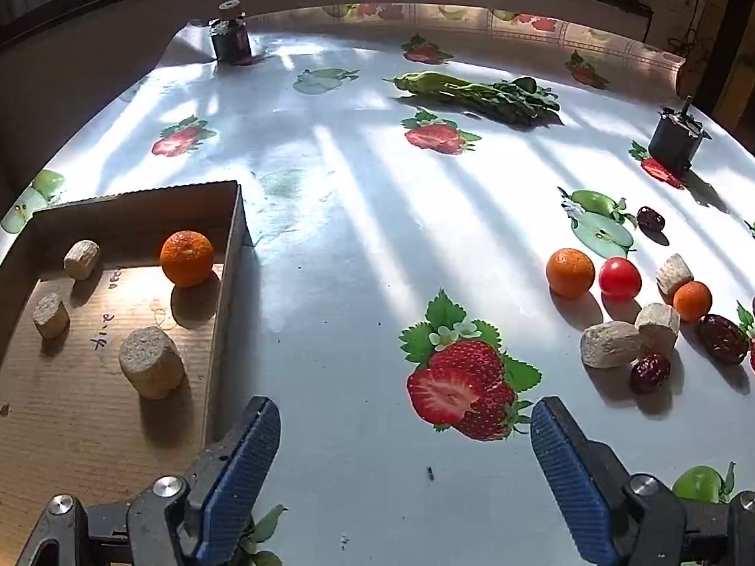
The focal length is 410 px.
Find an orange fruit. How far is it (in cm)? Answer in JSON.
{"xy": [569, 273], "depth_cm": 24.2}
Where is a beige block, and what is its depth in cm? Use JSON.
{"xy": [611, 344], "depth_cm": 20.8}
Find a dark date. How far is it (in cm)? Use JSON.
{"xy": [722, 338], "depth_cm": 22.3}
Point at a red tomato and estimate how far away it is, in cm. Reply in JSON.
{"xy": [619, 278], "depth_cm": 24.5}
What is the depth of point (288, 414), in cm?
19.6
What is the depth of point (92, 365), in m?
0.193
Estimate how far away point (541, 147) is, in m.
0.383
